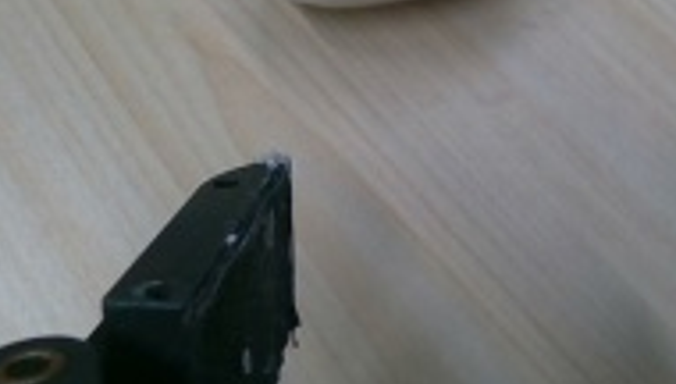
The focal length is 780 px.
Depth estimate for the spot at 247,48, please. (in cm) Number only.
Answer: 14.9
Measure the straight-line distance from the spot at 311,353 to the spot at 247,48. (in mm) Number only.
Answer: 59
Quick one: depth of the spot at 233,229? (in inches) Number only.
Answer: 3.2
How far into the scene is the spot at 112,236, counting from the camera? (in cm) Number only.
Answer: 13.9
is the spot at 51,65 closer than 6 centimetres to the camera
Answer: no
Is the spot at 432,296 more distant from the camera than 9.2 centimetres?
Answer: yes
